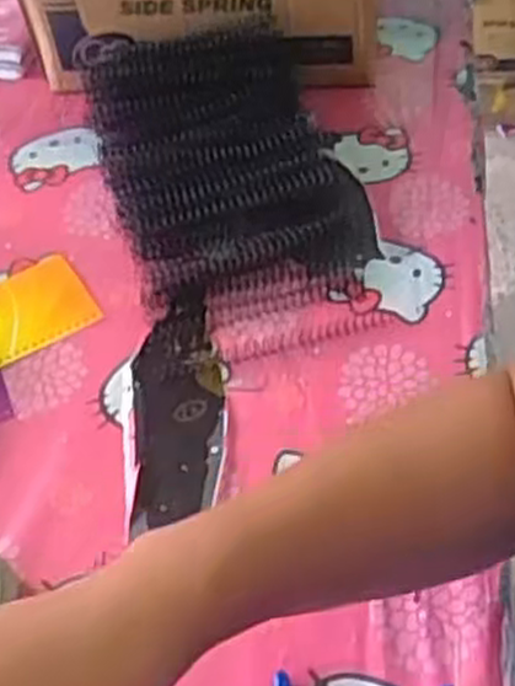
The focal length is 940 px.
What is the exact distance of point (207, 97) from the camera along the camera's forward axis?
74.1 centimetres

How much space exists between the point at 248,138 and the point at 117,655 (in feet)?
1.635

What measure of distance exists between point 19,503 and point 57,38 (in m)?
0.429

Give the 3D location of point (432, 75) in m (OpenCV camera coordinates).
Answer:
(0.157, -0.240, 0.819)

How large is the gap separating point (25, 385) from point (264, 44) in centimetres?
34.4

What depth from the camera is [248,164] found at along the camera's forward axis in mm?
709

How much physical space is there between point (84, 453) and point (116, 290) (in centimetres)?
13.7

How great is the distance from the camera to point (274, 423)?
0.591 meters

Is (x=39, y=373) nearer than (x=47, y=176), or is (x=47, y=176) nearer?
(x=39, y=373)

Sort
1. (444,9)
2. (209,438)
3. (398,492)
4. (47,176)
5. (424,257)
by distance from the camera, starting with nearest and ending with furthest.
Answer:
(398,492)
(209,438)
(424,257)
(47,176)
(444,9)

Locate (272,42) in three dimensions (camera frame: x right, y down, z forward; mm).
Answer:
(12, -251, 765)

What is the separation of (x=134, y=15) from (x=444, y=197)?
1.005ft

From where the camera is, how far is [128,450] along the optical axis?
588 mm

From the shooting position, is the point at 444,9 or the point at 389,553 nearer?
the point at 389,553

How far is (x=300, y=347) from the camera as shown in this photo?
2.056ft

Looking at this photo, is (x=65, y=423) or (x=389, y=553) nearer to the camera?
(x=389, y=553)

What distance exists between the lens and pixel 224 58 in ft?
2.480

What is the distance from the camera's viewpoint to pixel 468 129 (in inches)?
29.83

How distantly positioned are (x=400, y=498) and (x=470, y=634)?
148 millimetres

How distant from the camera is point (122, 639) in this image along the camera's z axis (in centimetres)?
30.5

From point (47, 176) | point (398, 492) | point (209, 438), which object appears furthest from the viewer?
point (47, 176)

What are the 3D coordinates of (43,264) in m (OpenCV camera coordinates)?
(-0.158, -0.059, 0.703)

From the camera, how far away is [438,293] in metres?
0.647
